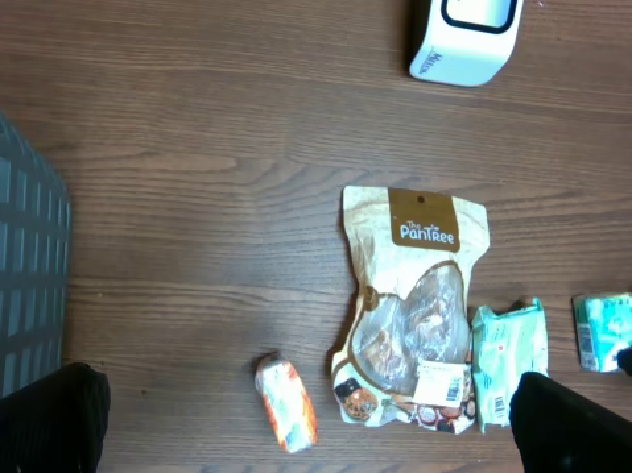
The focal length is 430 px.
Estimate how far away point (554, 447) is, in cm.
8.1
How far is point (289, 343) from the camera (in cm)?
40.6
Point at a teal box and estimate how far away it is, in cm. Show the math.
Location: (604, 311)
Endpoints: (604, 294), (609, 370)
Apparent span = √((609 − 604)² + (370 − 294)²) = 76 px
Real span ≈ 7.6 cm
Distance = focal length × real span / apparent span = 430 × 7.6 / 76 = 43.0 cm
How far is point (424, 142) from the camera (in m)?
0.448
